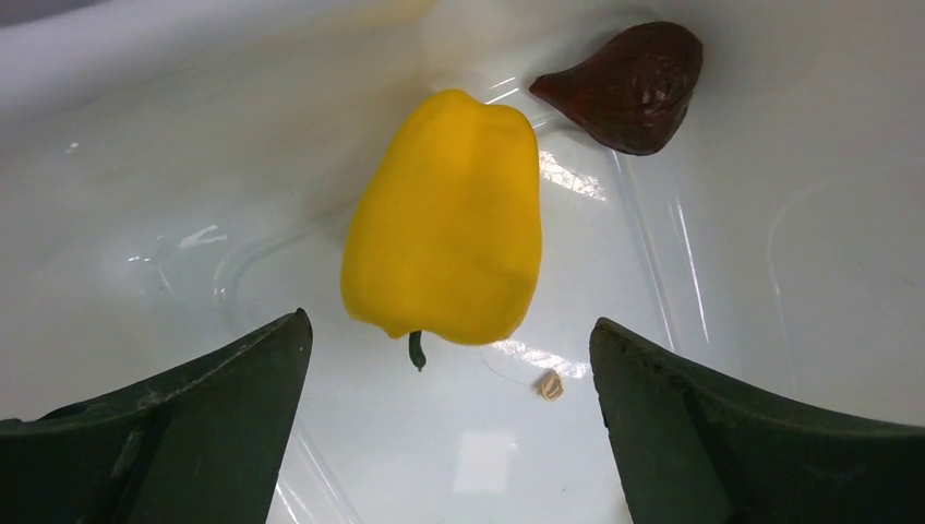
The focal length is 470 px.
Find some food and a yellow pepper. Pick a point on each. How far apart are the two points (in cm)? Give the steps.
Food: pixel (624, 92), depth ≈ 18.1 cm
Yellow pepper: pixel (444, 237), depth ≈ 15.8 cm
Gap across the image ≈ 9.0 cm
Depth gap = 18.1 - 15.8 = 2.3 cm
Total distance = √(gap across the image² + depth gap²) = √(9.0² + 2.3²) = 9.3 cm
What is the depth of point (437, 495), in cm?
25.8
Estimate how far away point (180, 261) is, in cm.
20.5
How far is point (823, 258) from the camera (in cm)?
17.6
